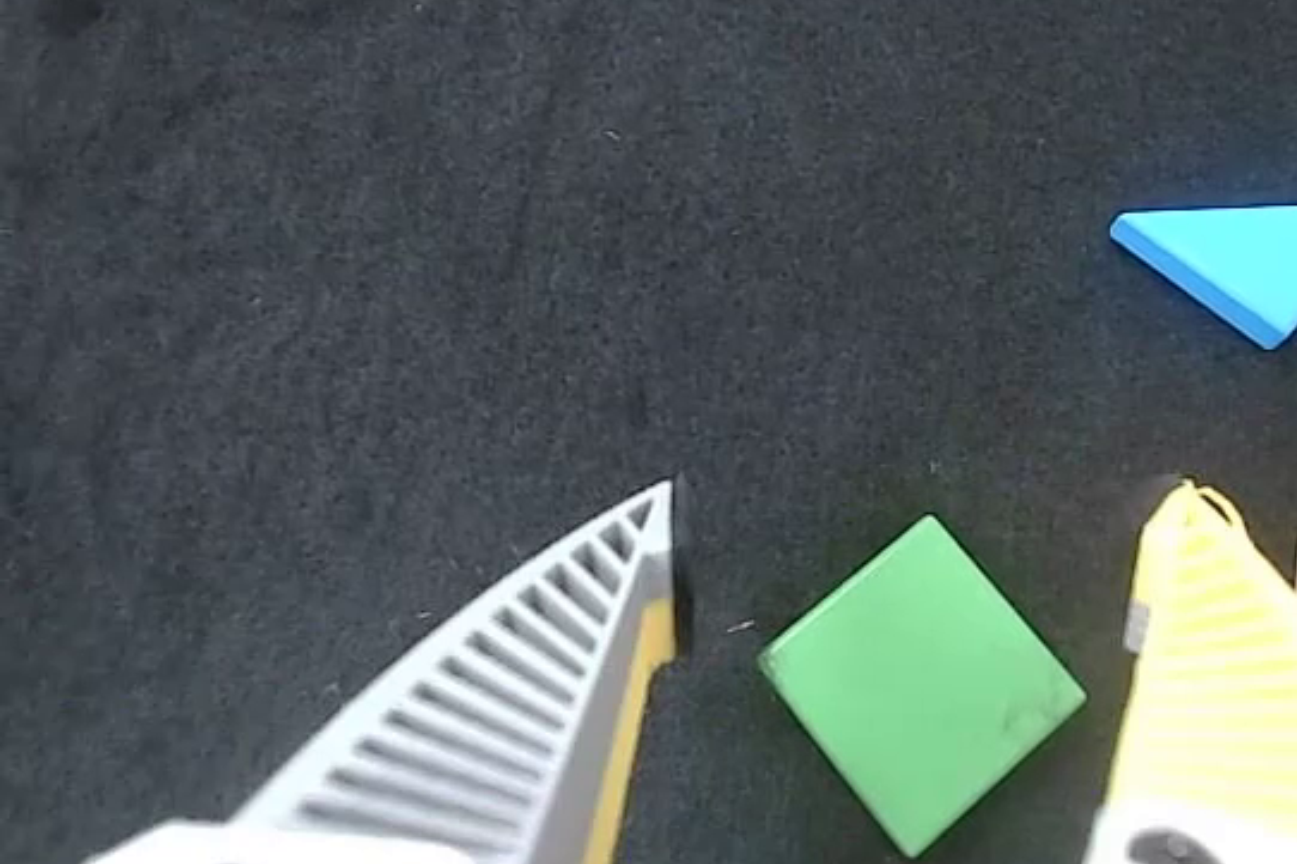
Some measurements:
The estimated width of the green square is 0.04 metres.
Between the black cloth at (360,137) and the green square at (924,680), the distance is 0.14 metres.
